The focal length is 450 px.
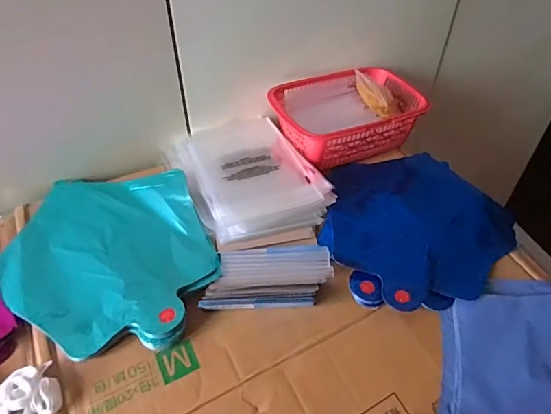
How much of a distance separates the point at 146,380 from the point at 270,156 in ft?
1.012

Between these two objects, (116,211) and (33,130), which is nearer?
(116,211)

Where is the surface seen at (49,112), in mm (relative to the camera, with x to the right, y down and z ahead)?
(-320, -138, 665)

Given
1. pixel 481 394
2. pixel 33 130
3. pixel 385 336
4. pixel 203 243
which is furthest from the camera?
pixel 33 130

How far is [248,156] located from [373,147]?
17.9 cm

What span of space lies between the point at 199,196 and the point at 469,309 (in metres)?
0.337

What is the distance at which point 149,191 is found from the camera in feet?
1.898

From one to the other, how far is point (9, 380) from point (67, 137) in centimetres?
36.8

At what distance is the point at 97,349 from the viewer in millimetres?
445

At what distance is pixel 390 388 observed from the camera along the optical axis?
427mm

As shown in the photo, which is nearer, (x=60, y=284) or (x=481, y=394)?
(x=481, y=394)

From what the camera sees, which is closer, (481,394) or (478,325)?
(481,394)

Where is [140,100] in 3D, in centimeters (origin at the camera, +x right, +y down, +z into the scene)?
(-21.2, -17.1, 72.5)

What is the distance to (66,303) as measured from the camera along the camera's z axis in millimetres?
480

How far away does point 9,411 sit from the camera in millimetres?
407

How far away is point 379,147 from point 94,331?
42.3 centimetres

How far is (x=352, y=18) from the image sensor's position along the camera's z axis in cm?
73.9

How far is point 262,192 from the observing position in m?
0.558

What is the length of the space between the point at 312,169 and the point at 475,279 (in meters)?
0.237

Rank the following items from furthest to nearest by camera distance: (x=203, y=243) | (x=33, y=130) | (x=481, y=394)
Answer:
1. (x=33, y=130)
2. (x=203, y=243)
3. (x=481, y=394)

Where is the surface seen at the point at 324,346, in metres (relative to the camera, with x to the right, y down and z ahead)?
(0.051, 0.136, 0.450)

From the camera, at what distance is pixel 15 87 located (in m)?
0.634

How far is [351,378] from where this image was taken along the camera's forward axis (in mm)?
432
